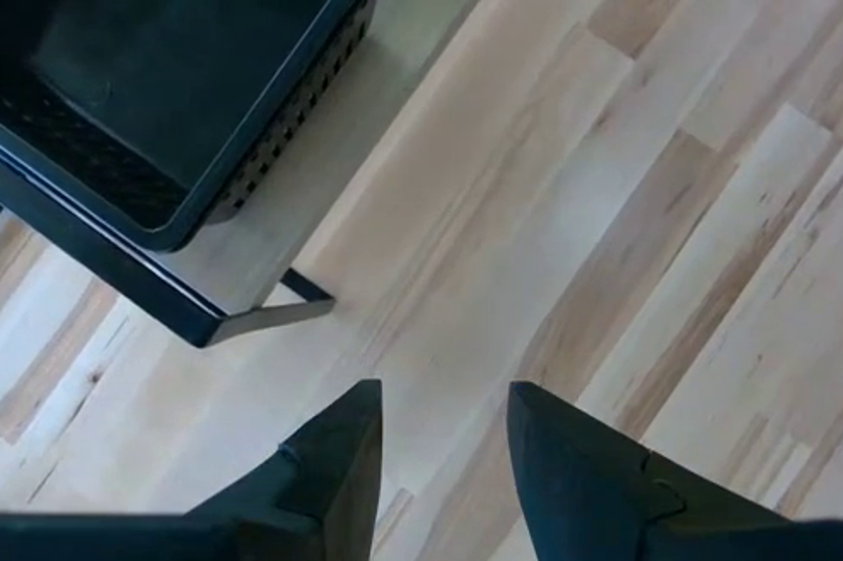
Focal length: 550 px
[request] Is the gap between the fingertips and the black basket at 156,179 smaller than 30 centimeters? Return a boolean.
[reply] true
